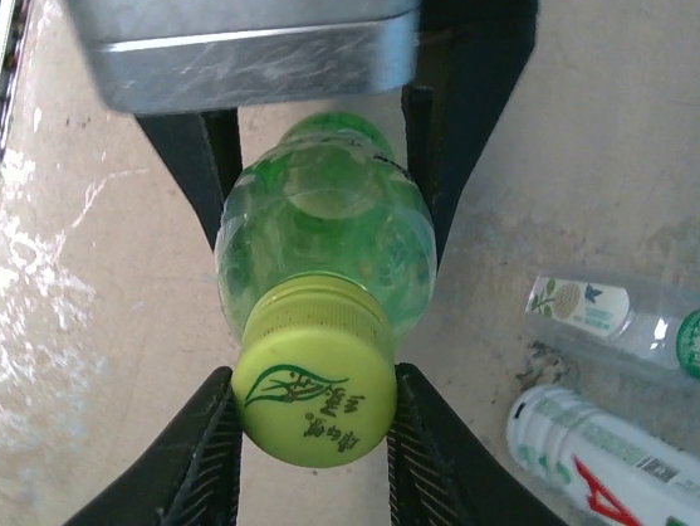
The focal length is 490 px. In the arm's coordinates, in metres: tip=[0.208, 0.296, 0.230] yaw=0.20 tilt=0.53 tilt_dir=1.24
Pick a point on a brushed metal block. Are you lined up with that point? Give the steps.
Brushed metal block: at (233, 10)
Where the gripper would land: (315, 389)
Gap right in the image: about -0.019 m
Gap up in the image: about 0.056 m
Image right, in the arm's axes = (cos(yaw), sin(yaw)) = (cos(0.20), sin(0.20)) = (0.980, 0.199)
Image up, in the arm's axes = (-sin(yaw), cos(yaw)) = (-0.199, 0.980)
Move = gap right * image right + gap up * image up = -0.019 * (0.980, 0.199) + 0.056 * (-0.199, 0.980) = (-0.030, 0.051) m
Target = tip + move = (0.208, 0.296) + (-0.030, 0.051) = (0.178, 0.347) m
Length of the move = sqrt((-0.030)^2 + 0.051^2) = 0.059 m
Lined up (within 0.02 m)? 0.059 >= 0.02, so no
